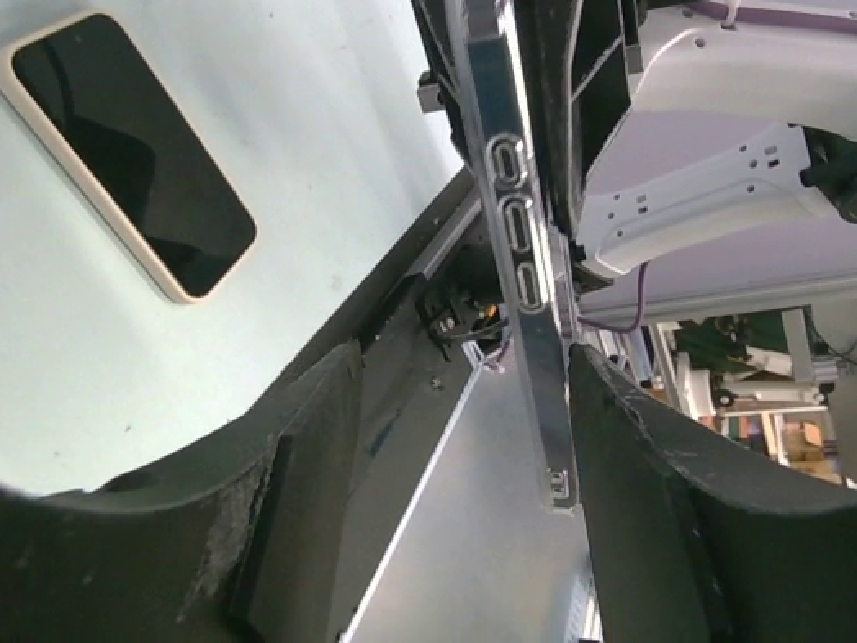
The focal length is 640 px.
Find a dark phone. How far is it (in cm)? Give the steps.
Location: (84, 74)
Endpoints: (53, 33), (233, 264)
Size in the image = sqrt((233 - 53)^2 + (264 - 33)^2) = 293 px
Actual size: about 14.6 cm
Distance from the camera = focal length * actual size / size in the image = 640 * 14.6 / 293 = 31.9 cm
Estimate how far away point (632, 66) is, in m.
0.225
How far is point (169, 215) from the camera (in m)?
0.342
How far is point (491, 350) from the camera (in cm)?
67.4
